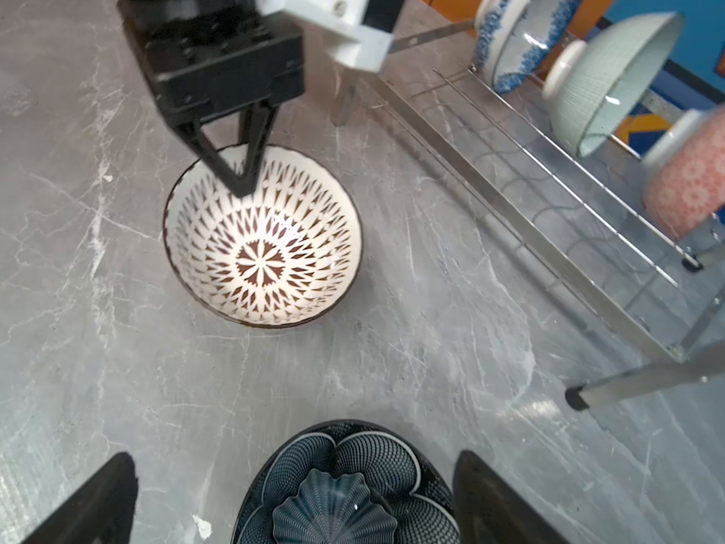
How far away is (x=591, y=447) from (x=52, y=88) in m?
0.527

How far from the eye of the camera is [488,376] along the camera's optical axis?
0.300 meters

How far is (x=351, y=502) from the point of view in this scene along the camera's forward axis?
0.690 feet

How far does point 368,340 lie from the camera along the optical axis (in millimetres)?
278

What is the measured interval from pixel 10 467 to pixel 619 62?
0.488 meters

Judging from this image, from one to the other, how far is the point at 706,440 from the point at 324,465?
0.319 m

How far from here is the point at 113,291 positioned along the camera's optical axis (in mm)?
226

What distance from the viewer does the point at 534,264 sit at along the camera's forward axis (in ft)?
1.217

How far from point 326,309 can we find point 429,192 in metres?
0.211

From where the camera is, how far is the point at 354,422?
188 millimetres

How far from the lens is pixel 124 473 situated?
0.077 m

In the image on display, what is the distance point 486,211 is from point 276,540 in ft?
1.044

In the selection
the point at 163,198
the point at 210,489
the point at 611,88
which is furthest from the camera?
the point at 611,88

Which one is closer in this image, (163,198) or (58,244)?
(58,244)

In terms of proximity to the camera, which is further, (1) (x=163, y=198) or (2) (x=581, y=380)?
(2) (x=581, y=380)

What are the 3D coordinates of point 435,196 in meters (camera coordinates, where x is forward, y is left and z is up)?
(0.370, -0.067, 0.069)

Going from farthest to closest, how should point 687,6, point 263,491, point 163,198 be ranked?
point 687,6 > point 163,198 > point 263,491

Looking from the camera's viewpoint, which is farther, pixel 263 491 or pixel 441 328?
pixel 441 328

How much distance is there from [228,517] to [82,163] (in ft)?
0.896

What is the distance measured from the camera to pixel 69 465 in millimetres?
178

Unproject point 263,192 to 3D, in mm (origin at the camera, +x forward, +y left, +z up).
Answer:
(236, 69, 51)

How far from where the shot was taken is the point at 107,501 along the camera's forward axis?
0.069 metres

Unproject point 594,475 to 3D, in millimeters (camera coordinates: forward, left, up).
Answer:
(293, -160, -135)
